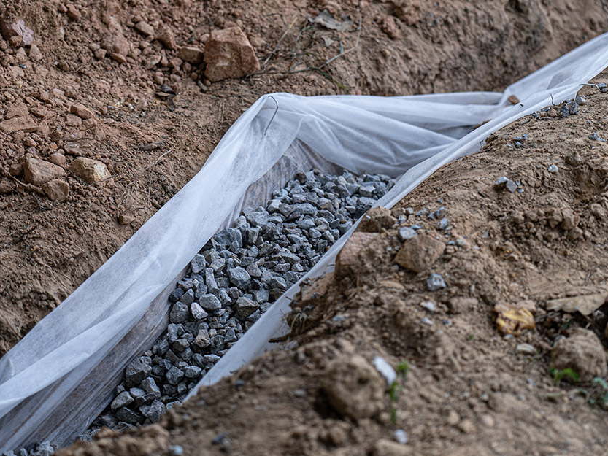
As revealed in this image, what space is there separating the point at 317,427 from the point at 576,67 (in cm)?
289

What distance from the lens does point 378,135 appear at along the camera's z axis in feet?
11.6

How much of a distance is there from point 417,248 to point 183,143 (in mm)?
1562

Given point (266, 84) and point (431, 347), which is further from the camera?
point (266, 84)

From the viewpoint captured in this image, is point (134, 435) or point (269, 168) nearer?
point (134, 435)

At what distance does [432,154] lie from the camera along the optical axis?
3.55 metres

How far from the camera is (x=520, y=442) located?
171 centimetres

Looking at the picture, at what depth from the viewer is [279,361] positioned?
1.91 metres

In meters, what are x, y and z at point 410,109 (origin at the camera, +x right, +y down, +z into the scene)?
(0.65, -0.73, 3.58)

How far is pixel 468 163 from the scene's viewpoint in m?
2.83

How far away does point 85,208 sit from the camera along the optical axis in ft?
9.32

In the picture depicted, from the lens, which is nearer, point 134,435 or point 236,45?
point 134,435

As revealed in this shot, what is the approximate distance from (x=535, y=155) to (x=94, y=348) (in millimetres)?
2138

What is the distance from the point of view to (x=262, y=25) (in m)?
3.87

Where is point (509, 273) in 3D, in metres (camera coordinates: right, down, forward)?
(0.79, 0.18, 2.25)

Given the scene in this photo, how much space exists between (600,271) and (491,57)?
2.81m

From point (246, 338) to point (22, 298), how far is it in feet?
3.35

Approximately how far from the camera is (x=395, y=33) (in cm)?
411

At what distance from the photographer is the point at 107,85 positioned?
11.2 feet

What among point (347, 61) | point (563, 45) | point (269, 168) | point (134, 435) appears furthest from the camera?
point (563, 45)

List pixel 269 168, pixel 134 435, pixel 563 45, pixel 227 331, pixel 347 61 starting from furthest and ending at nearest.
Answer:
pixel 563 45
pixel 347 61
pixel 269 168
pixel 227 331
pixel 134 435

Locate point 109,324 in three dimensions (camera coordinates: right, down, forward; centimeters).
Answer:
(-83, 41, 252)

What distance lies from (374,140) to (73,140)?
1679 mm
